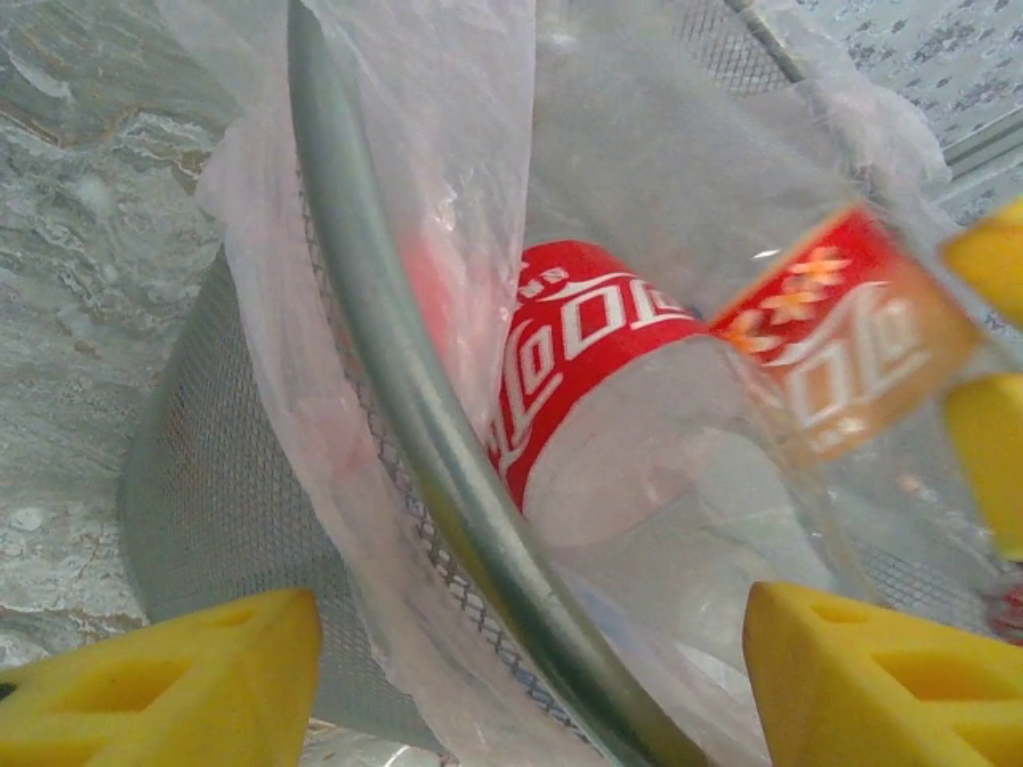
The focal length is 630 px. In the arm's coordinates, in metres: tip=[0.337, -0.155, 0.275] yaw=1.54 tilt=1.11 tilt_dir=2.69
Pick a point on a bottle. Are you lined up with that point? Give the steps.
Bottle: pixel (825, 278)
Going straight down, the gripper lands at: (147, 692)
Gap right in the picture: about 0.063 m
Gap up in the picture: about 0.076 m
Picture right, in the arm's axes = (cos(yaw), sin(yaw)) = (cos(1.54), sin(1.54)) = (0.031, 1.000)
Picture up, in the arm's axes = (-sin(yaw), cos(yaw)) = (-1.000, 0.031)
Move = gap right * picture right + gap up * picture up = 0.063 * (0.031, 1.000) + 0.076 * (-1.000, 0.031) = (-0.074, 0.065) m
Target = tip + move = (0.337, -0.155) + (-0.074, 0.065) = (0.263, -0.090) m
Distance to move = sqrt((-0.074)^2 + 0.065^2) = 0.098 m
Lined up (within 0.02 m)? 0.098 >= 0.02, so no
